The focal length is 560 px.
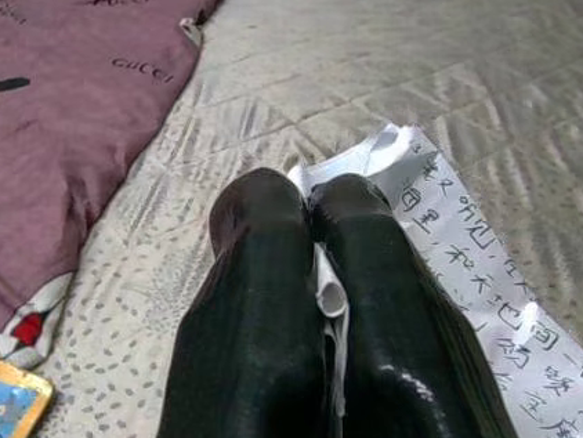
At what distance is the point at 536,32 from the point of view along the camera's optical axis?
3.243 feet

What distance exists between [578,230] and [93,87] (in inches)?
24.36

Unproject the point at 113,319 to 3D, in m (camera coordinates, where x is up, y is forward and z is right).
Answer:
(-0.090, 0.502, -0.159)

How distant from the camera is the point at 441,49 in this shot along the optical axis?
3.021ft

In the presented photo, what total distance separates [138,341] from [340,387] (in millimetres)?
450

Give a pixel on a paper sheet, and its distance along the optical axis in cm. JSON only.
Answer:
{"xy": [467, 261], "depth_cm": 11.9}

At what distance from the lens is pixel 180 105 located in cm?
75.7

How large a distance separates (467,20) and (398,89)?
308 mm

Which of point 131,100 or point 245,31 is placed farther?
point 245,31

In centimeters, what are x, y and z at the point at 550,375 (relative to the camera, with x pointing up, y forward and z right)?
(-3.0, 11.5, 5.0)

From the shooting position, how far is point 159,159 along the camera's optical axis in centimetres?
67.1

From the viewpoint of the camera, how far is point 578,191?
0.672m

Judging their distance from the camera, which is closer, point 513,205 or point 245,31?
point 513,205

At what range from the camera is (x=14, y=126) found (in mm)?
672

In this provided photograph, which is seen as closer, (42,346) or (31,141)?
(42,346)

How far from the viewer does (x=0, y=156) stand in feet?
2.032

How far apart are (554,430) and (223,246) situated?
0.076 meters

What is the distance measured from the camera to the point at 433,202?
0.118 metres
